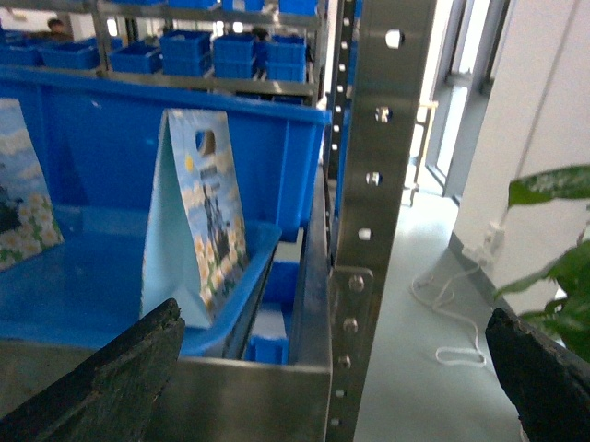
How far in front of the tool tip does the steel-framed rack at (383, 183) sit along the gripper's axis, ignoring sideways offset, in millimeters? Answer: approximately 193 millimeters
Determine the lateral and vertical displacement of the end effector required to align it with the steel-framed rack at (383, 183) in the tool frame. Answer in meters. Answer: right: 0.050 meters, down: 0.044 meters
